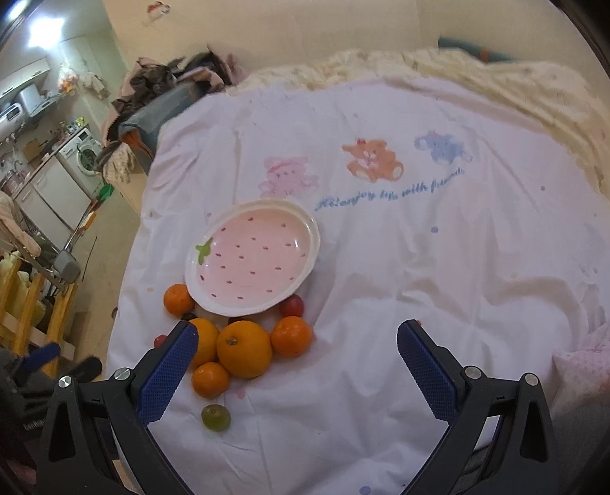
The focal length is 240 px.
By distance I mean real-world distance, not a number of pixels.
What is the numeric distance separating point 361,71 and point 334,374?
112.1 centimetres

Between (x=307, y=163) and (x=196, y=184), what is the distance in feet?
0.78

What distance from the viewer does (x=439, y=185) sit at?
0.34m

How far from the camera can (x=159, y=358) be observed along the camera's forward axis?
7.3cm

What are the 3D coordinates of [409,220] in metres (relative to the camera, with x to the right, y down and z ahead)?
(0.150, -0.039, 0.322)

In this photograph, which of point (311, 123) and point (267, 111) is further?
point (267, 111)

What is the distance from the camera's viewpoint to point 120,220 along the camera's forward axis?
147.3cm

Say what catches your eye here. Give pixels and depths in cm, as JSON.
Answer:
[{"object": "green fruit", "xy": [216, 416], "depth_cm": 18.0}, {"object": "sheet", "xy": [406, 291], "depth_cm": 26.1}, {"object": "pink plate", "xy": [253, 260], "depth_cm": 34.3}]

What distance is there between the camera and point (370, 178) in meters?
0.39

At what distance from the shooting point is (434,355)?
0.251 ft

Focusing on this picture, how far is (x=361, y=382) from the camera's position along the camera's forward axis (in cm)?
19.6

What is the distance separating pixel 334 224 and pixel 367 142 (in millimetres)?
238

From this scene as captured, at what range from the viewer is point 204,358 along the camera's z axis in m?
0.23

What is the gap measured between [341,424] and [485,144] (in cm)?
55.7

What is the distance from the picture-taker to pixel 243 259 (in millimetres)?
347

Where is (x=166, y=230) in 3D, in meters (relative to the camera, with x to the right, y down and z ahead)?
(-0.250, -0.033, 0.387)

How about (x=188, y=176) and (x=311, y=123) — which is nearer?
(x=188, y=176)

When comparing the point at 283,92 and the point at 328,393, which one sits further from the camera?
the point at 283,92
